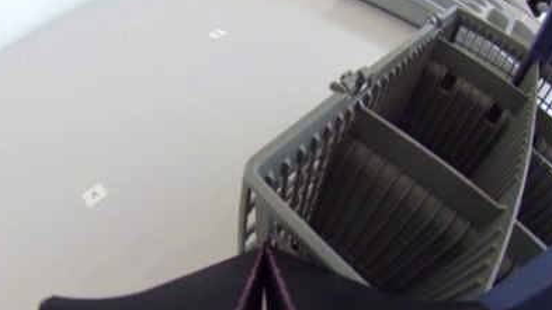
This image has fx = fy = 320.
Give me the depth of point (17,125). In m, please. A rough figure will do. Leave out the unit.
0.25
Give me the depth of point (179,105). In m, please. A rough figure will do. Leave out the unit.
0.27
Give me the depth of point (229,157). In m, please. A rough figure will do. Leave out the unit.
0.24
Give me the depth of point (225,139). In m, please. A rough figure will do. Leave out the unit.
0.25
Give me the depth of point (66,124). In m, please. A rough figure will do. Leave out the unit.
0.25
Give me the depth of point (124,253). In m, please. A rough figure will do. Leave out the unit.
0.18
